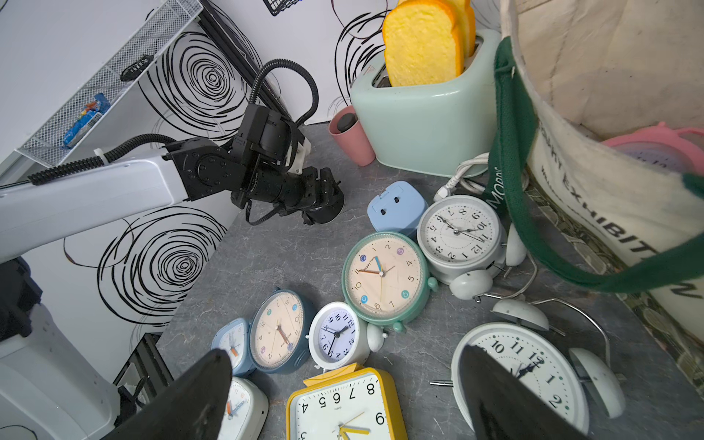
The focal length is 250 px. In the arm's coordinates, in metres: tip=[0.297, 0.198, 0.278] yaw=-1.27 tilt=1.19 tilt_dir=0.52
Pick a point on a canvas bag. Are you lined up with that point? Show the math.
Canvas bag: at (609, 213)
Going straight down, the gripper lands at: (459, 404)
Gap right in the image ~ 0.137 m
Gap up in the image ~ 0.077 m
Image right, in the arm's axes = (cos(yaw), sin(yaw)) = (cos(-1.27), sin(-1.27)) = (0.296, -0.955)
Image up, in the arm's axes = (-sin(yaw), cos(yaw)) = (0.955, 0.296)
Move = gap right * image right + gap up * image up = 0.137 * (0.296, -0.955) + 0.077 * (0.955, 0.296) = (0.114, -0.108) m
New position = tip + move = (0.297, 0.198) + (0.114, -0.108) = (0.411, 0.090) m
Length of the move = sqrt(0.114**2 + (-0.108)**2) = 0.157 m
Lined up (within 0.02 m)? 0.157 >= 0.02, so no
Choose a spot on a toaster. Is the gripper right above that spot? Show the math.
Toaster: at (426, 125)
Going straight down, the gripper lands at: (459, 404)
Gap right in the image ~ 0.055 m (measured in the arm's xy plane; from this camera angle, the point appears left of the landing spot)
Gap up in the image ~ 0.297 m
Image right, in the arm's axes = (cos(yaw), sin(yaw)) = (cos(-1.27), sin(-1.27)) = (0.296, -0.955)
Image up, in the arm's axes = (-sin(yaw), cos(yaw)) = (0.955, 0.296)
Move = gap right * image right + gap up * image up = 0.055 * (0.296, -0.955) + 0.297 * (0.955, 0.296) = (0.300, 0.035) m
New position = tip + move = (0.297, 0.198) + (0.300, 0.035) = (0.597, 0.233) m
Length of the move = sqrt(0.300**2 + 0.035**2) = 0.302 m
Lined up (within 0.02 m)? 0.302 >= 0.02, so no
